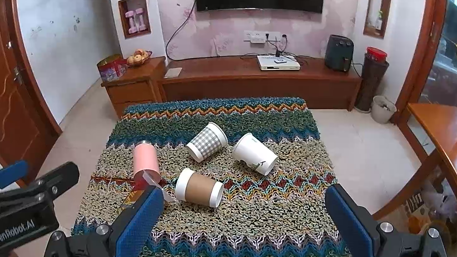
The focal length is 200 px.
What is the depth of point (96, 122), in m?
1.612
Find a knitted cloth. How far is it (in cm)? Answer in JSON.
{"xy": [269, 252], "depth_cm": 31.1}
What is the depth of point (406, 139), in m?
1.416
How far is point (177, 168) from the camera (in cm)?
45.8
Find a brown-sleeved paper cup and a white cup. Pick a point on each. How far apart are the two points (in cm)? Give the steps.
Brown-sleeved paper cup: pixel (193, 187), depth ≈ 35.4 cm
White cup: pixel (250, 151), depth ≈ 42.0 cm
Difference across the image ≈ 12.5 cm
Depth difference = 42.0 − 35.4 = 6.6 cm
Distance = √(difference across the image² + depth difference²) = √(12.5² + 6.6²) = 14.1 cm
